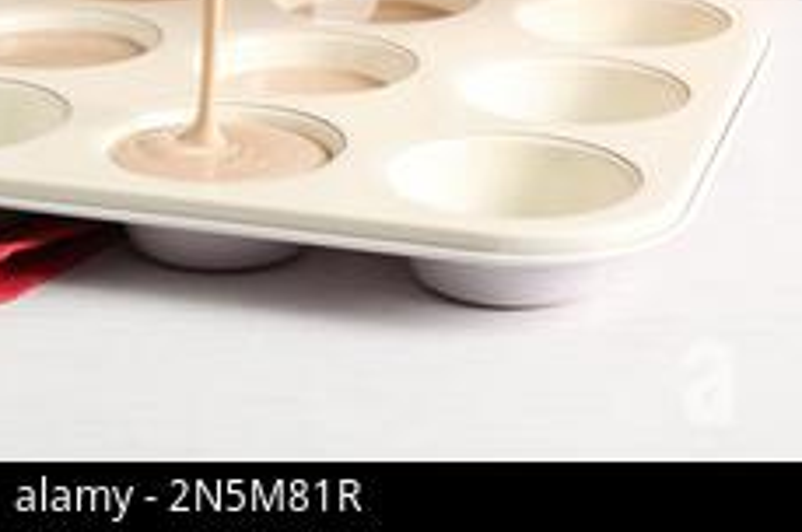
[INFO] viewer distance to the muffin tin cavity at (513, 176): 1.072 m
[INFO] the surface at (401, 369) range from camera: 0.986 m
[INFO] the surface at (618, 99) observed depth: 1.143 m
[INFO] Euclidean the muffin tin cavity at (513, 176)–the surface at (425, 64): 0.072 m
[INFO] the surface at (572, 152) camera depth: 1.067 m
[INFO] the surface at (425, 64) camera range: 1.134 m
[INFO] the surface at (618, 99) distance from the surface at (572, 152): 0.080 m
